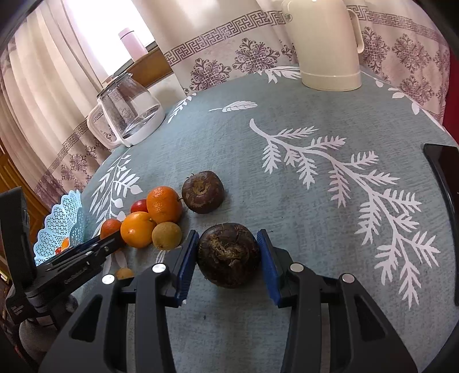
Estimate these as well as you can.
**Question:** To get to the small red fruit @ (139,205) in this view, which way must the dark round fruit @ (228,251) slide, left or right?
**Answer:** left

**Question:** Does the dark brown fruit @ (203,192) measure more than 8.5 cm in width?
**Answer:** no

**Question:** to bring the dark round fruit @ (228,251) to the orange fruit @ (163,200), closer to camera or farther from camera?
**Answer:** farther

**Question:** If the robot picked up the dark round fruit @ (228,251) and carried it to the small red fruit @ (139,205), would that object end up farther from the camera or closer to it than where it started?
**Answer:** farther

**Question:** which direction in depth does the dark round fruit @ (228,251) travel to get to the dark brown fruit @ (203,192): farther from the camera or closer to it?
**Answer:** farther

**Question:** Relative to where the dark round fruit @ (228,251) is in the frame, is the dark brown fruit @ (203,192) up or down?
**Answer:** up

